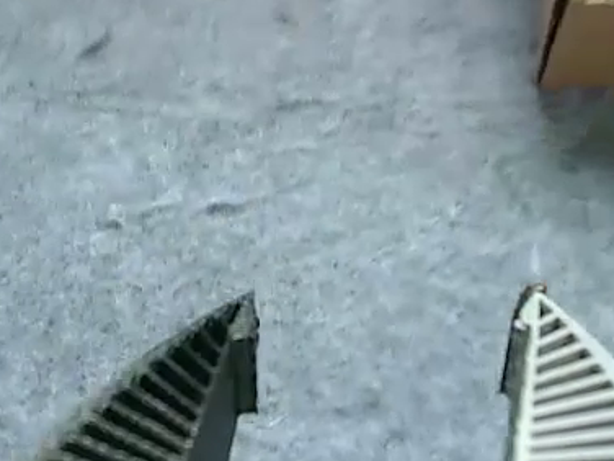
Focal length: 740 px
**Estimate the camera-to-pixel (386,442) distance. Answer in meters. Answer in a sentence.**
I'd estimate 0.197 metres.

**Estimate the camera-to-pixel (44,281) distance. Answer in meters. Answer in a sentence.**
I'd estimate 0.228 metres.

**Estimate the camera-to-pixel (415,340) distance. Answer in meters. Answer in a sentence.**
I'd estimate 0.206 metres.

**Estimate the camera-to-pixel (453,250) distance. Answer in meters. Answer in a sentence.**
I'd estimate 0.214 metres.

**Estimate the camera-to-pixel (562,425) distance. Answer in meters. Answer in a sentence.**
I'd estimate 0.090 metres.

